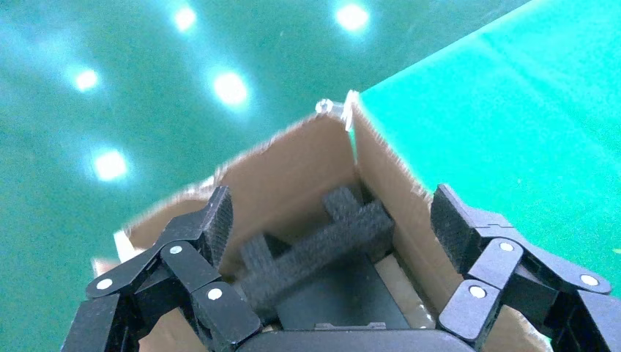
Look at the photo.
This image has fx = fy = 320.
how far away is the surface at (x=427, y=142) from the camera in this shot
I need it in inches.
18.4
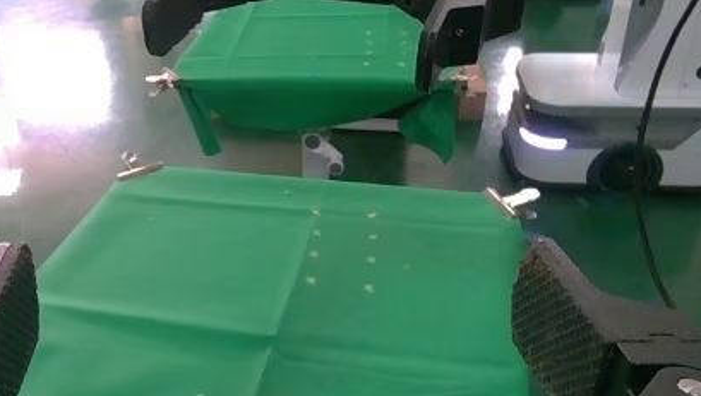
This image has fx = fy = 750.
how far away is the surface at (x=196, y=383) from the camera in this shot
I need it in inches.
25.5
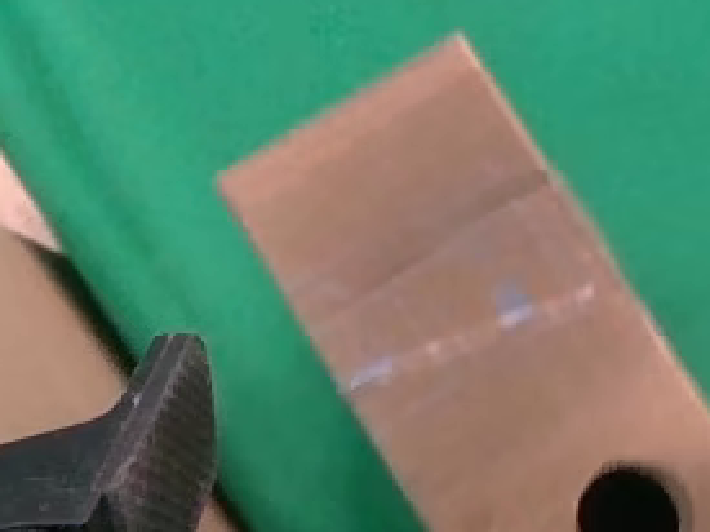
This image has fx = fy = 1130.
how far away is the surface at (x=685, y=81) from the camera in this shot
I need it in inches.
17.0
